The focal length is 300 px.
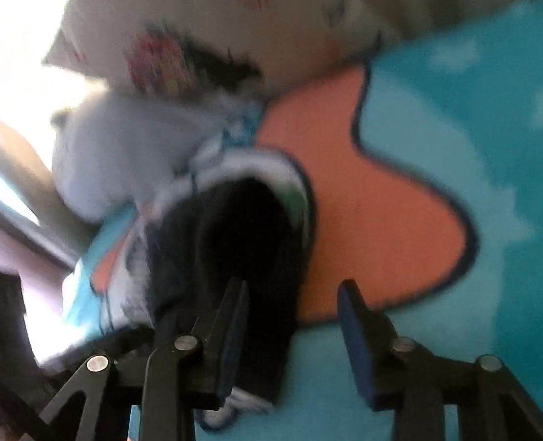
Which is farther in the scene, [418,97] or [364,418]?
[418,97]

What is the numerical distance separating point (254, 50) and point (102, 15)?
0.177 meters

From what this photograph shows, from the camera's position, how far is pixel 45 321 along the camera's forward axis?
4.187 ft

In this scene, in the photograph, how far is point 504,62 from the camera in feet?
0.548

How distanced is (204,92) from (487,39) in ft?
1.114

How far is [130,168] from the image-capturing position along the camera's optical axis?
1.386 ft

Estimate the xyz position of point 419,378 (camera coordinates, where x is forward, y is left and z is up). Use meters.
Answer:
(0.061, -0.036, -0.040)

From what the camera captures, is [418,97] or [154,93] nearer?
[418,97]

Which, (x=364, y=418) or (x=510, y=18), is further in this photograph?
(x=510, y=18)

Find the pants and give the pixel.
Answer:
(239, 251)

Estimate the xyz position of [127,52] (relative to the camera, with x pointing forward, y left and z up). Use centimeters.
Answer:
(27.5, 16.9, 18.8)

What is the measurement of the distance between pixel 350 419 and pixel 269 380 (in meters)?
0.052

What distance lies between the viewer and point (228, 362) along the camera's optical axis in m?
0.082

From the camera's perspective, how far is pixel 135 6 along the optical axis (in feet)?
0.710

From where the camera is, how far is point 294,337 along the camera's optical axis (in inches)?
6.84

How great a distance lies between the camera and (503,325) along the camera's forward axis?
0.102 metres

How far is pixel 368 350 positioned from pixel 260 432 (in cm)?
12.2

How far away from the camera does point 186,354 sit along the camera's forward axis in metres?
0.074
